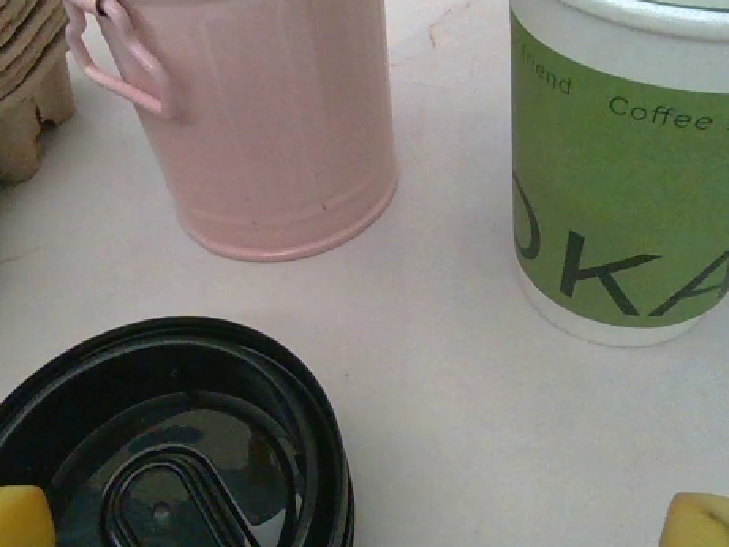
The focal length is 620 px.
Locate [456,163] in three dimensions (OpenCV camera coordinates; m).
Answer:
(0.037, -0.044, 0.254)

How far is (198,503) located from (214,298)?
3.55 inches

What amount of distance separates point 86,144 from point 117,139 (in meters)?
0.015

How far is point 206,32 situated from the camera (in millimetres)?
161

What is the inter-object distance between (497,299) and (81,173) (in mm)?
192

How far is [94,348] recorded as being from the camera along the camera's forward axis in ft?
0.507

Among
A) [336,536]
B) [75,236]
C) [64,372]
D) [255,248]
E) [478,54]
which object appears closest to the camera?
[336,536]

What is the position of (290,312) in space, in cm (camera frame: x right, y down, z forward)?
(-2.5, 1.3, 21.1)

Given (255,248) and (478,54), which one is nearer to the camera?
(255,248)

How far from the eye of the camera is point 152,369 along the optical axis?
0.157 m

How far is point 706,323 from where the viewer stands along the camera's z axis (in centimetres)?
19.2

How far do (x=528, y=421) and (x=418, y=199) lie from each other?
100 millimetres

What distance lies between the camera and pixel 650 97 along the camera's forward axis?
11.9 cm

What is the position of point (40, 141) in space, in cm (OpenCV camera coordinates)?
(-15.7, -6.4, 29.8)

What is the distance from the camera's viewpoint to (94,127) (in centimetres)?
30.1

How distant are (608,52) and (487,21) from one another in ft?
0.756

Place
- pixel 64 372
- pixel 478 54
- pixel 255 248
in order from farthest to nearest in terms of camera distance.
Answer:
1. pixel 478 54
2. pixel 255 248
3. pixel 64 372

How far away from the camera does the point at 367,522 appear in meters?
0.161

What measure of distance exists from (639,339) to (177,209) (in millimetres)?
166

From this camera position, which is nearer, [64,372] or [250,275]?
[64,372]

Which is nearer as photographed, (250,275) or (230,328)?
(230,328)

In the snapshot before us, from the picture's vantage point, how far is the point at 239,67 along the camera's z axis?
16.9 cm

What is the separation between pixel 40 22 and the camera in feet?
0.819
